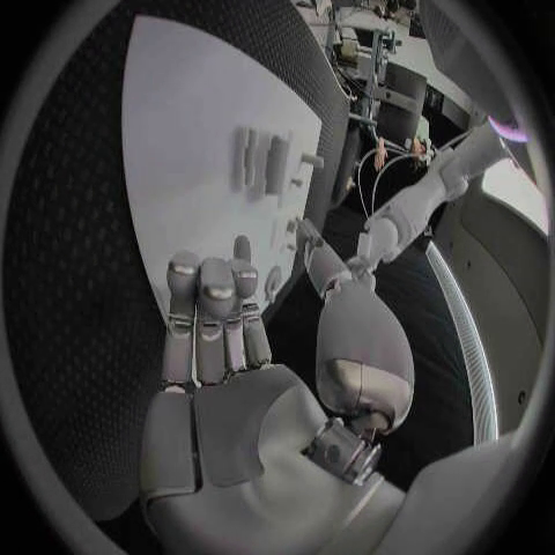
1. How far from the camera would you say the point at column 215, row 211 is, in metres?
0.148 m
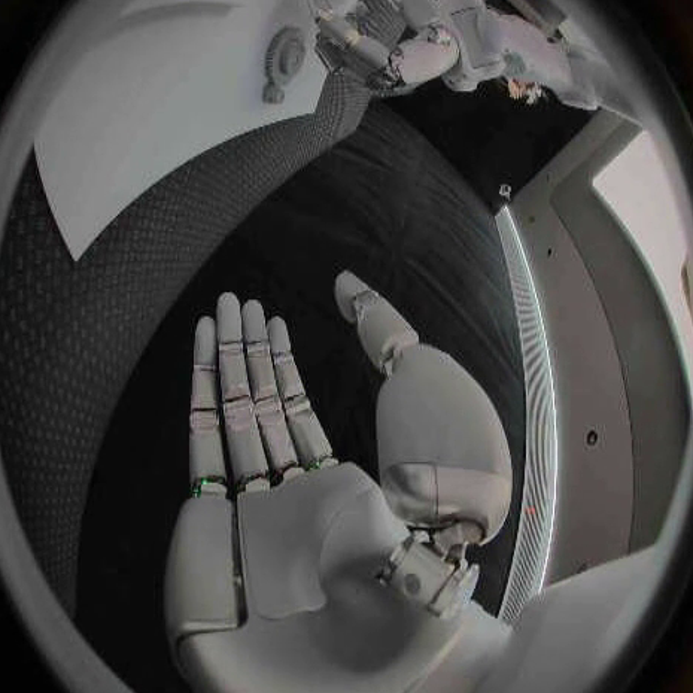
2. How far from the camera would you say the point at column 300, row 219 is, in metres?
0.335 m
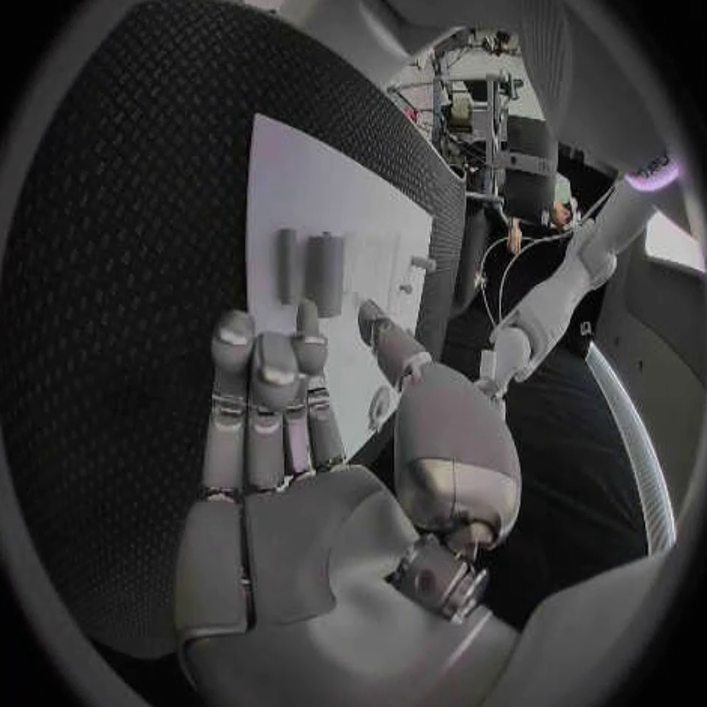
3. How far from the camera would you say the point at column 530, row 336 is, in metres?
0.318 m
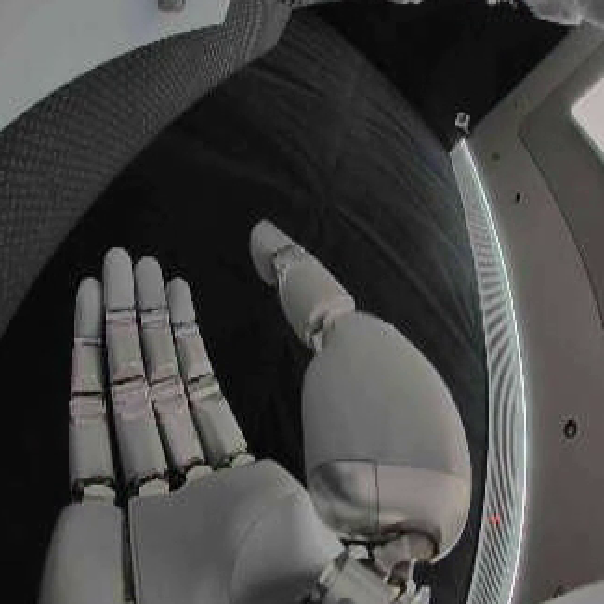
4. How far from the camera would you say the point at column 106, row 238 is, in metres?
0.218 m
